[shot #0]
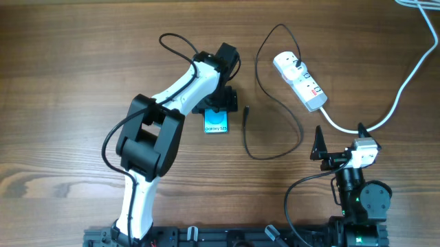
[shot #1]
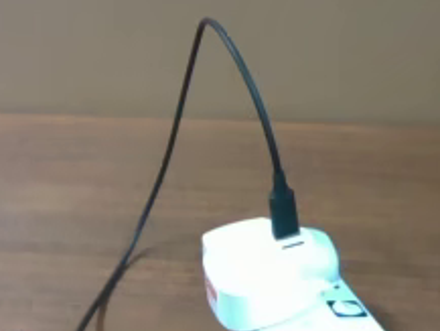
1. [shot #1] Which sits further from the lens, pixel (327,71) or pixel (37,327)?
pixel (327,71)
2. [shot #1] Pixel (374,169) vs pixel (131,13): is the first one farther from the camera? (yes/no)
no
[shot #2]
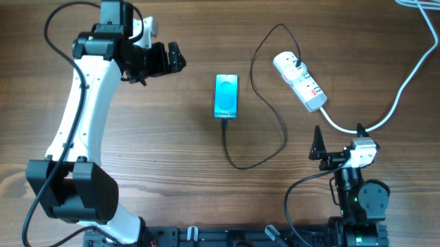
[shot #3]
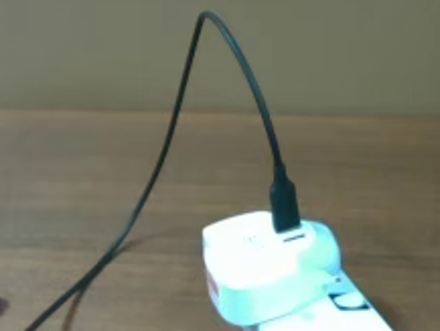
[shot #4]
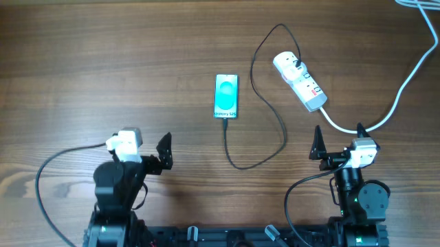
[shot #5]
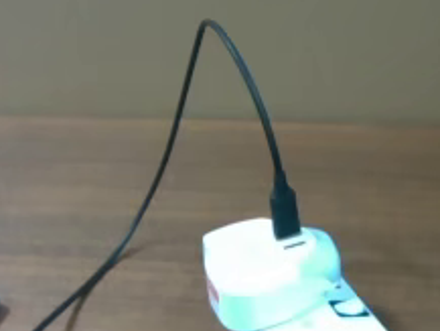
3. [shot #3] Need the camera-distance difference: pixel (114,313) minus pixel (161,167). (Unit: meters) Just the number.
-0.160
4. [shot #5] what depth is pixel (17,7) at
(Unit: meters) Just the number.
0.659
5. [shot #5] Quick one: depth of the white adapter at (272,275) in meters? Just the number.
0.337
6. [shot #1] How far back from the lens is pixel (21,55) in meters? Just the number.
0.686
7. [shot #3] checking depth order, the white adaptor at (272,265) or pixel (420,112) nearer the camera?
white adaptor at (272,265)
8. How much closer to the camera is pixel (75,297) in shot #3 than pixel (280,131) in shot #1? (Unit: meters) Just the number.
0.200
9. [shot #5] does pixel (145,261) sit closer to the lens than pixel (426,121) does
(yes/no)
yes
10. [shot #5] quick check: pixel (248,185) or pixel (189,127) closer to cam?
pixel (248,185)
